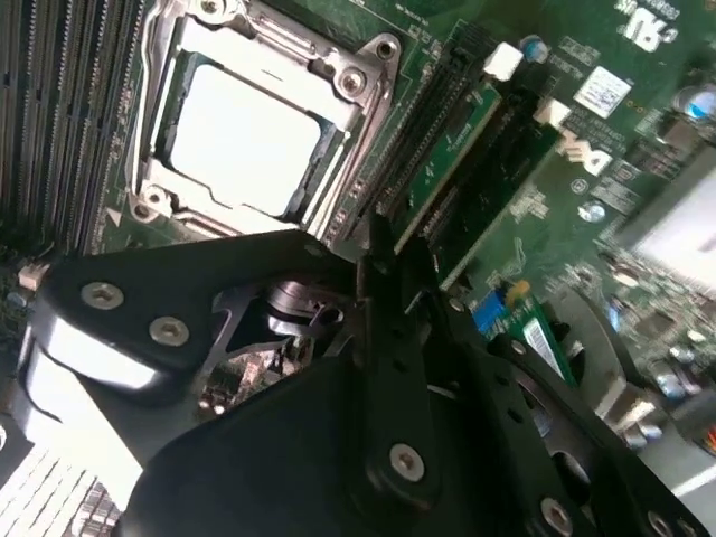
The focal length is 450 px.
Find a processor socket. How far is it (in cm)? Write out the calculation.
Pixel: (262, 116)
Edges: (141, 99), (369, 147)
Apparent size = √((369 − 141)² + (147 − 99)²) = 233 px
Actual size ≈ 7.8 cm
Depth = focal length × actual size ÷ apparent size = 450 × 7.8 ÷ 233 = 15.1 cm
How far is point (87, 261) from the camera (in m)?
0.078
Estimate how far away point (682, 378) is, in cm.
19.6
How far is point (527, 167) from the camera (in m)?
0.129
